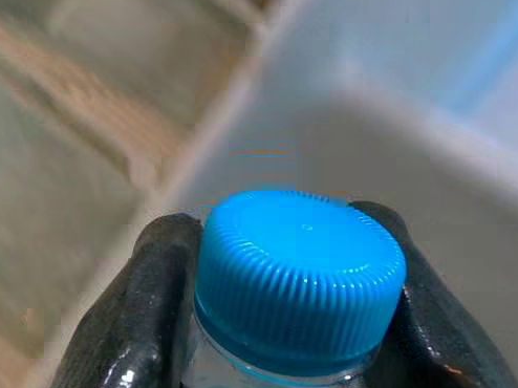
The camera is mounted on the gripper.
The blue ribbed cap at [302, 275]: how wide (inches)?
1.2

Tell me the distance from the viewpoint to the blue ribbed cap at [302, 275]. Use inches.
2.2

